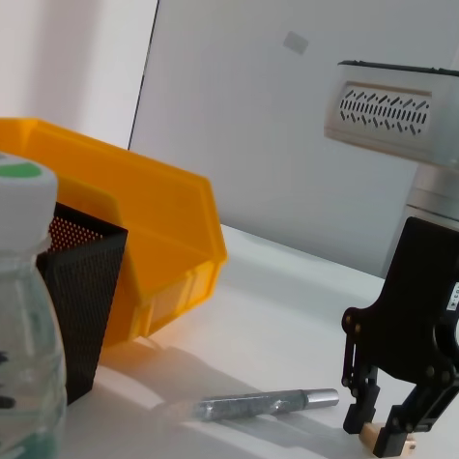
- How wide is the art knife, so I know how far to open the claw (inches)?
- 0.6 inches
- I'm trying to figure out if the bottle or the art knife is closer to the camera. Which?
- the bottle
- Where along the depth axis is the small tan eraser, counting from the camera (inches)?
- 15.3 inches
